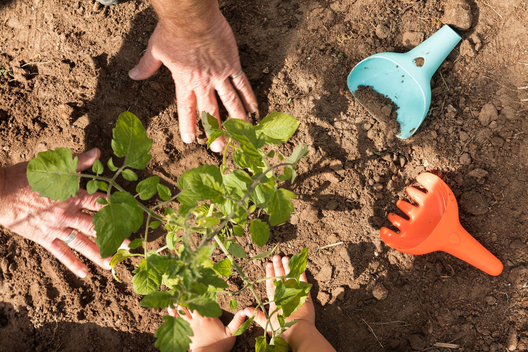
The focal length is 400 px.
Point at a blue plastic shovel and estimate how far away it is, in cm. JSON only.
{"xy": [405, 77], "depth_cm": 61.1}
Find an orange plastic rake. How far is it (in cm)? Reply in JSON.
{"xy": [436, 226], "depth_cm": 59.3}
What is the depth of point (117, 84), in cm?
64.7
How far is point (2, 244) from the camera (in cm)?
66.0
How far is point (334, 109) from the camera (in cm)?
62.9
